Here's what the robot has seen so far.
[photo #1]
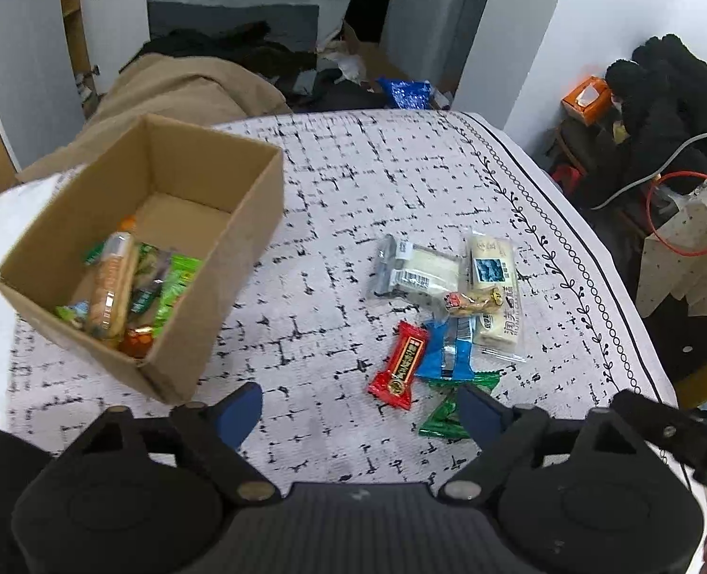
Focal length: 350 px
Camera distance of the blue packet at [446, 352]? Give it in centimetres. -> approximately 25.3 cm
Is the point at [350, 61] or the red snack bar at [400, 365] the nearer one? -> the red snack bar at [400, 365]
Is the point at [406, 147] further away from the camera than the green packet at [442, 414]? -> yep
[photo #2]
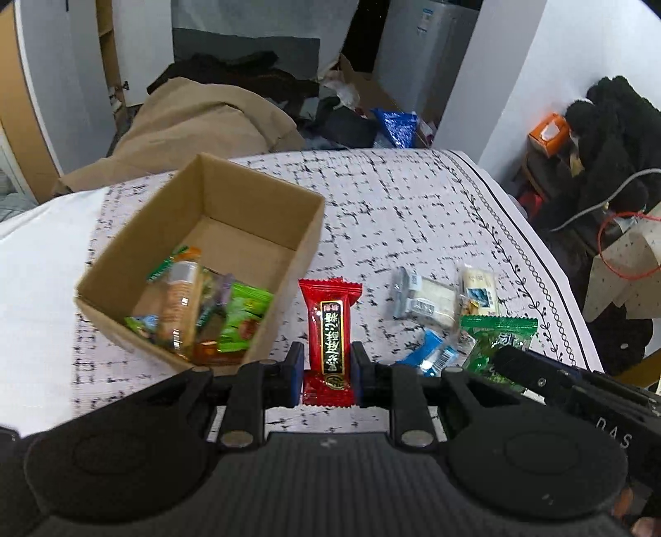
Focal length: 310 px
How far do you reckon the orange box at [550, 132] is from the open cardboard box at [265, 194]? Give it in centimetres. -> approximately 95.9 cm
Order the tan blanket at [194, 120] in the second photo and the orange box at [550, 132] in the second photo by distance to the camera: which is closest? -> the tan blanket
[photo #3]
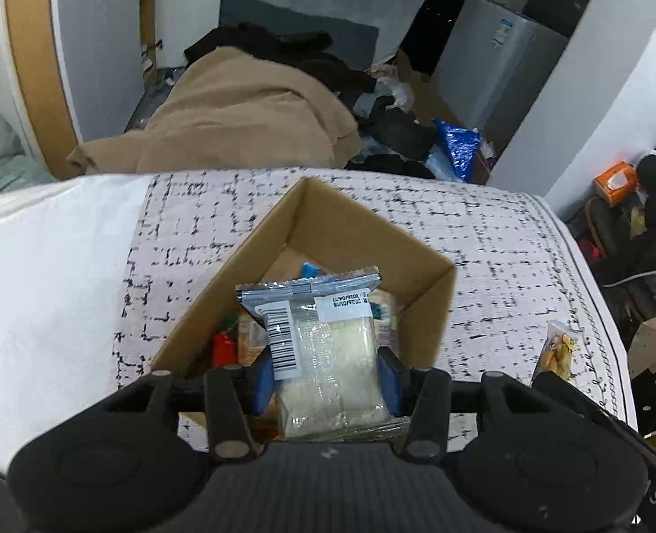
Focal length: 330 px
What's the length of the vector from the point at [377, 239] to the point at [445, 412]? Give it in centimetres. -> approximately 22.7 cm
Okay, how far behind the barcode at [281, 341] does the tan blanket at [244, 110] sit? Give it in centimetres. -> approximately 43.9 cm
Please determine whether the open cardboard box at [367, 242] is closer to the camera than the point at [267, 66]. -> yep
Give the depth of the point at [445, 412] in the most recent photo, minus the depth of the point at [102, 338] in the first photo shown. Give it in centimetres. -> -13.1 cm
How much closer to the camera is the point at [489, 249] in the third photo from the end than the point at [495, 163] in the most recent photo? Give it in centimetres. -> 74.1 cm
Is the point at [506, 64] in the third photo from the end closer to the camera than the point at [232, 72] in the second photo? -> yep
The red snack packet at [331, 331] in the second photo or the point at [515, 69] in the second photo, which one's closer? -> the red snack packet at [331, 331] in the second photo
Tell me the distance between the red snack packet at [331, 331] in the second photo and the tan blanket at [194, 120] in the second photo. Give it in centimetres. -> approximately 69.3 cm
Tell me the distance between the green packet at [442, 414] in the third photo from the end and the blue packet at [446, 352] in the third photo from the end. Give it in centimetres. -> approximately 4.9 cm
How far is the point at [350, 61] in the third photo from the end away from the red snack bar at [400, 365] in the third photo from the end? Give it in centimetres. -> approximately 179.7 cm
